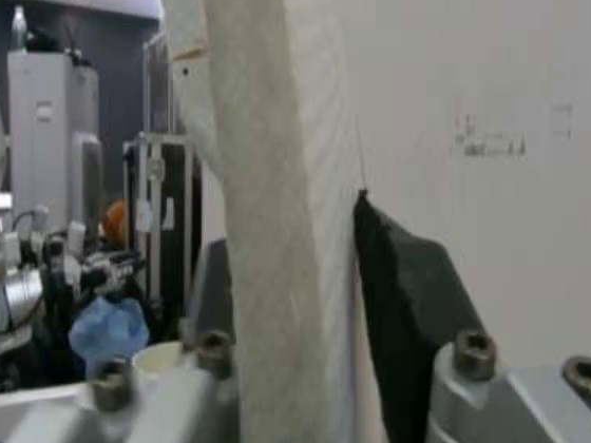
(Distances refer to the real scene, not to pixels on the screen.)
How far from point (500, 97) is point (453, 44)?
10.7 centimetres

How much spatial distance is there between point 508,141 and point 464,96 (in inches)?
3.50

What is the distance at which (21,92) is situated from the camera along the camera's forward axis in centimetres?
225.8

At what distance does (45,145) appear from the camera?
2248mm

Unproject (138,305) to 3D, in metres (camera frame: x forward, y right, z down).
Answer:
(1.738, -0.543, 0.217)

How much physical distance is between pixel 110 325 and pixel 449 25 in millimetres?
1267

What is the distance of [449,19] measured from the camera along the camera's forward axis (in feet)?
2.463

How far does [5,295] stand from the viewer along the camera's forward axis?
0.775 meters

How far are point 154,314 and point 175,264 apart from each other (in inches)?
7.14

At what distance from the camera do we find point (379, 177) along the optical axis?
888 mm

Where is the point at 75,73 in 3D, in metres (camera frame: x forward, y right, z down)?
(2.379, -1.039, -0.523)

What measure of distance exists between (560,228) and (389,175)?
311 millimetres

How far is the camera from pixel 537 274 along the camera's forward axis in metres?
0.629

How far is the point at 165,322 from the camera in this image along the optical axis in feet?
6.601

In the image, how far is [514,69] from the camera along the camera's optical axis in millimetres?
657

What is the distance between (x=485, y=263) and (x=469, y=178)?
0.297ft

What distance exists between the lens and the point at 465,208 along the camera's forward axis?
2.382ft

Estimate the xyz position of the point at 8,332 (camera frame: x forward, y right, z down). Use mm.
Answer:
(785, -454, 132)
